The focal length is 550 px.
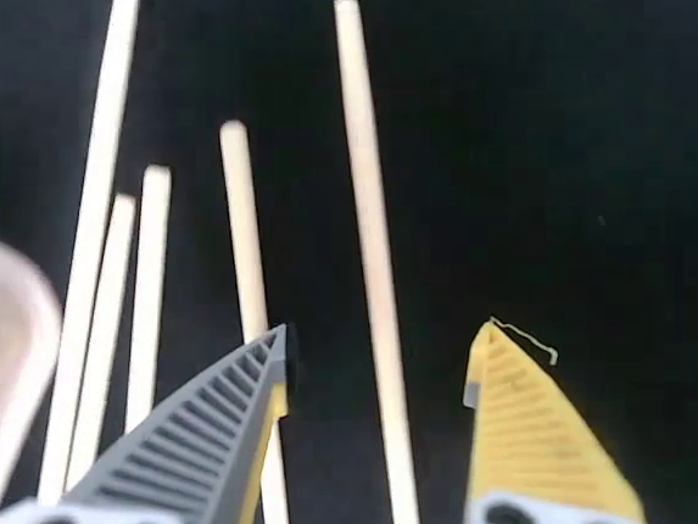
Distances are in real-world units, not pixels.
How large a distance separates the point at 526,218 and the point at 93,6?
0.110 meters

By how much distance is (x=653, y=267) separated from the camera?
12.4 cm

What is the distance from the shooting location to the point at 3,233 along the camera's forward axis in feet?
0.445

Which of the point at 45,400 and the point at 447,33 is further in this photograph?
the point at 45,400

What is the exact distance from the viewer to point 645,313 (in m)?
0.126

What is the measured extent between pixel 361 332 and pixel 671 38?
9.0 cm

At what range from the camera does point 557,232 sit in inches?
4.90

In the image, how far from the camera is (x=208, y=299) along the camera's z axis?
13.4 cm

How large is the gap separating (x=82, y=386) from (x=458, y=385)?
0.095 meters

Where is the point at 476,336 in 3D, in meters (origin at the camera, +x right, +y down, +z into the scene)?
(0.029, 0.017, 0.129)

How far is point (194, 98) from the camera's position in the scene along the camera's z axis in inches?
4.97

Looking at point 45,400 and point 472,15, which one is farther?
point 45,400

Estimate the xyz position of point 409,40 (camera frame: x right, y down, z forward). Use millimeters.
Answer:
(13, -48, 120)

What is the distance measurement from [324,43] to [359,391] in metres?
0.081

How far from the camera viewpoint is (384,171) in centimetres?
12.5

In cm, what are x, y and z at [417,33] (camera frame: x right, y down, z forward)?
(1.5, -4.9, 12.0)

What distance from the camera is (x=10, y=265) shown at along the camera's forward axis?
5.40 inches

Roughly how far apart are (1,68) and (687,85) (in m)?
0.154

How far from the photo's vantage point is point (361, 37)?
0.121 metres
